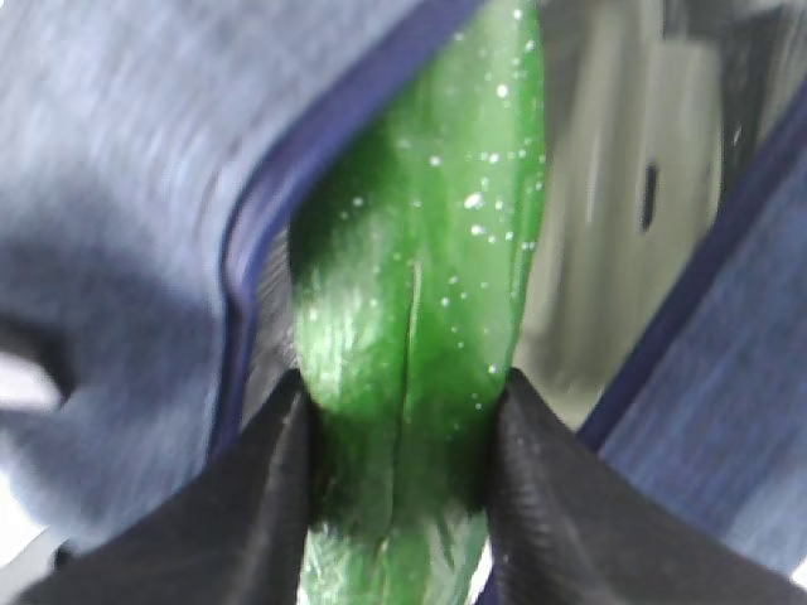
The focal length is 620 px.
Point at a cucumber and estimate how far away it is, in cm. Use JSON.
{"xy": [412, 236], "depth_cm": 8.8}
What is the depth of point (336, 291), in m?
0.094
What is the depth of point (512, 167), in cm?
8.9
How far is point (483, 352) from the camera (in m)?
0.096
